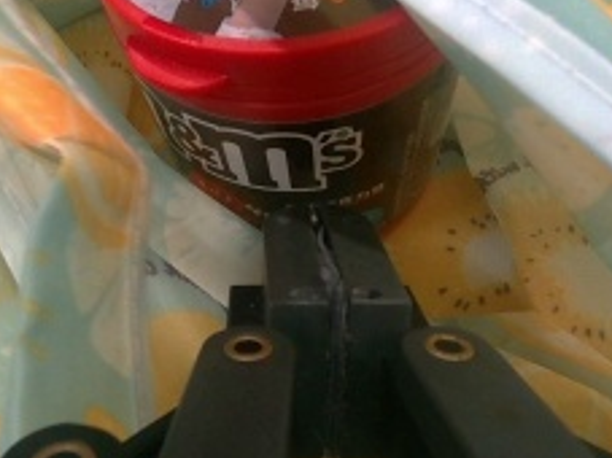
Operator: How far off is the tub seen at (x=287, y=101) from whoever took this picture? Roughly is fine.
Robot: 8 cm
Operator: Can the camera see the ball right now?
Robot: no
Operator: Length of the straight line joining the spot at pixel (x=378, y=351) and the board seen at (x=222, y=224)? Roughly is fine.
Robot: not found
